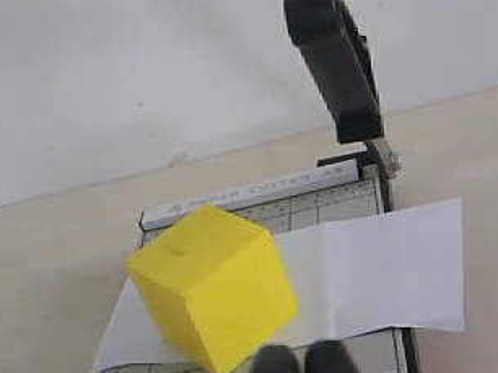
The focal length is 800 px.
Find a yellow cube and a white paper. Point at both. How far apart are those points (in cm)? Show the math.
Yellow cube: at (212, 284), depth ≈ 40.7 cm
White paper: at (375, 272), depth ≈ 46.3 cm
Gap in the image plane ≈ 8.8 cm
Depth gap = 46.3 - 40.7 = 5.6 cm
Distance = sqrt(gap in the image plane^2 + depth gap^2) = sqrt(8.8^2 + 5.6^2) = 10.4 cm
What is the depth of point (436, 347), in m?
0.45
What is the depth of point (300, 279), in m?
0.48
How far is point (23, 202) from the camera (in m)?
0.76
